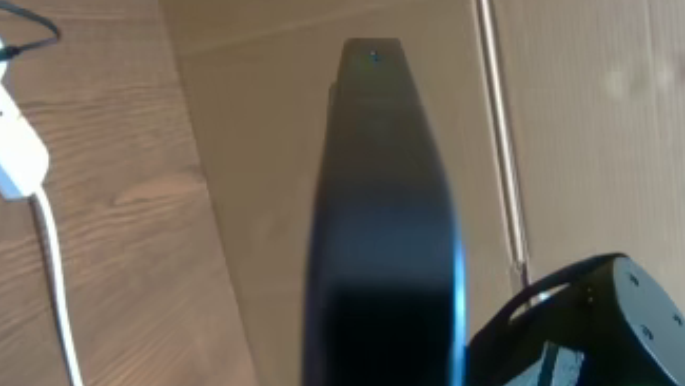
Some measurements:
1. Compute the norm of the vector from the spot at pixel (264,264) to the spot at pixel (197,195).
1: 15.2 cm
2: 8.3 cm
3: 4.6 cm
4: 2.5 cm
1
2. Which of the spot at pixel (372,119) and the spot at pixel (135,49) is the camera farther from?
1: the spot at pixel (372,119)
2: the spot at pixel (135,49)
2
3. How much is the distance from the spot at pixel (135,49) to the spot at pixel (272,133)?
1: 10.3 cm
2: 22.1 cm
2
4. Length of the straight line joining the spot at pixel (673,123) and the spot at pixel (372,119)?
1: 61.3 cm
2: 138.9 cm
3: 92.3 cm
3
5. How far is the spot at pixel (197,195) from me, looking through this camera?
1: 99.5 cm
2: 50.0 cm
1
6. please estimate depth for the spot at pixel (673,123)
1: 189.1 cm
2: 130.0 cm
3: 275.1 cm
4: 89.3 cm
4
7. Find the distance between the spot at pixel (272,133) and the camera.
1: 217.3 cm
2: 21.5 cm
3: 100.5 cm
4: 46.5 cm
3
